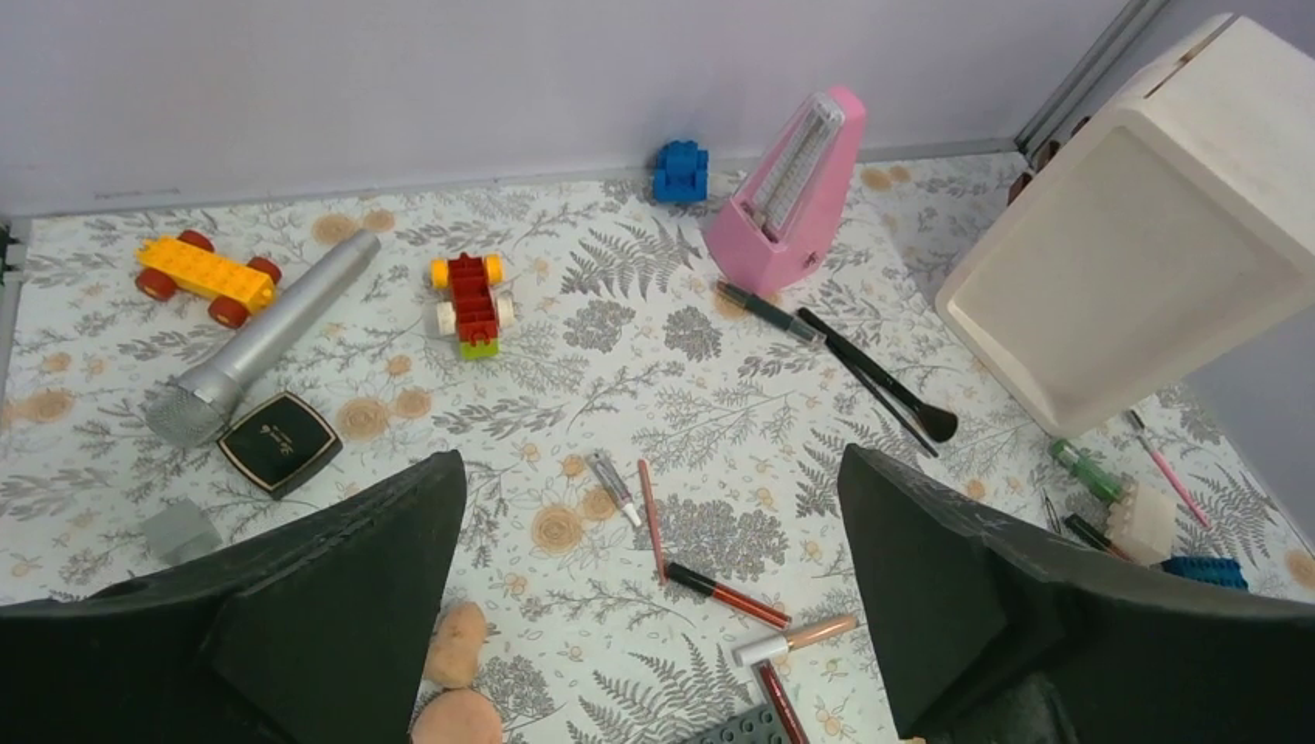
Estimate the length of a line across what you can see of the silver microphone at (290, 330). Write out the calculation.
True size ~ 21.0 cm
Endpoints: (159, 435), (364, 271)
Size in the image = sqrt((364 - 159)**2 + (435 - 271)**2) = 263 px
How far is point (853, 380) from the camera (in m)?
0.658
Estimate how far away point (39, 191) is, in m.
0.562
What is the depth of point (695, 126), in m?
0.735
